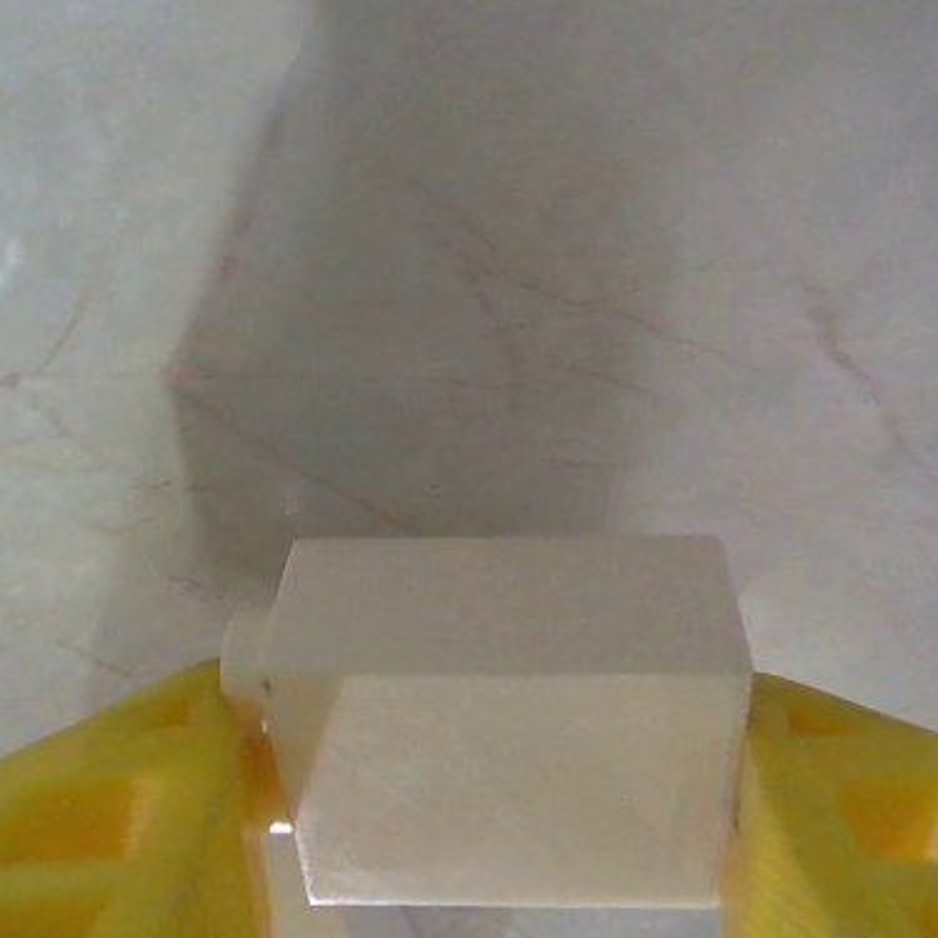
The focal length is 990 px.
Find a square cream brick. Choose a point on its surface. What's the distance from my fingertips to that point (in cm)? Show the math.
Where the fingertips would meet: pixel (494, 730), depth: about 9.3 cm
Square cream brick: pixel (509, 716), depth: about 7.9 cm
Forward = object depth - fingertip depth = 7.9 - 9.3 = -1.4 cm
Right of the fingertips: about 0.1 cm
Down from the fingertips: about -0.6 cm
Total distance = sqrt(forward^2 + right^2 + down^2) = sqrt((-1.4)^2 + 0.1^2 + (-0.6)^2) = 1.5 cm
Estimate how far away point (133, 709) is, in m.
0.080
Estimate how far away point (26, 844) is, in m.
0.068
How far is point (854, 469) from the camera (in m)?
0.109
